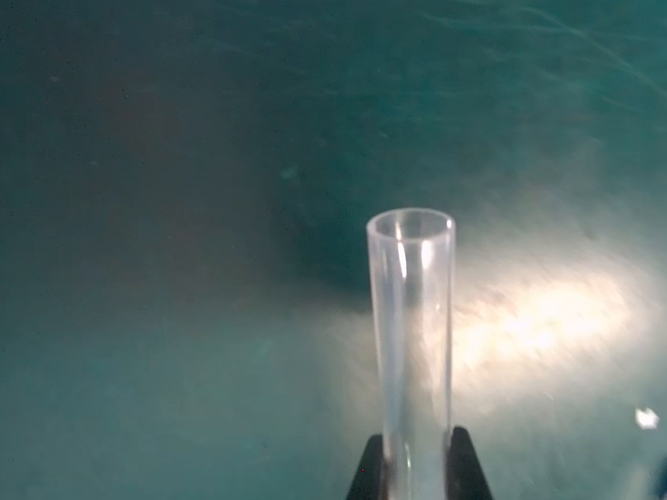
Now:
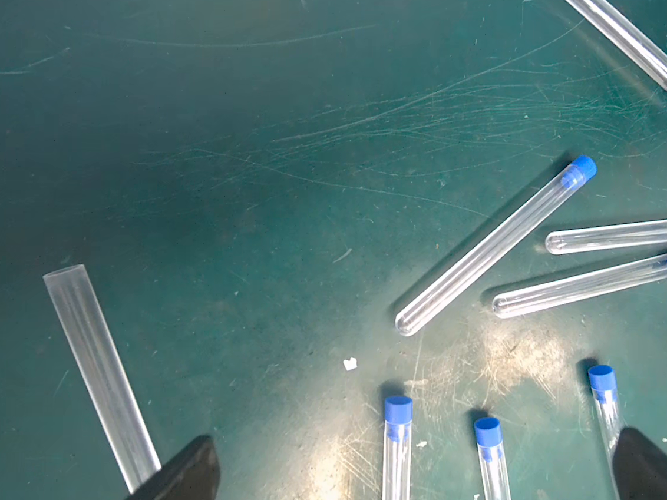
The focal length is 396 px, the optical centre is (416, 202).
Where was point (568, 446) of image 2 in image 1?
out of view
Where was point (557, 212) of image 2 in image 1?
out of view
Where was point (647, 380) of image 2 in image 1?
out of view
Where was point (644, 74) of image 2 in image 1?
out of view
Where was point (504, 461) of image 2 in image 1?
out of view
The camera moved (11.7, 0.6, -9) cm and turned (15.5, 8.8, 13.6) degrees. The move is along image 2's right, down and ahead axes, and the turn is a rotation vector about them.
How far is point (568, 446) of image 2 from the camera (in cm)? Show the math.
Same point in image 1: out of view, so can't triangulate
Depth ≈ 25.7 cm
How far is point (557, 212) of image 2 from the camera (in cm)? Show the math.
Same point in image 1: out of view, so can't triangulate
Depth ≈ 25.8 cm
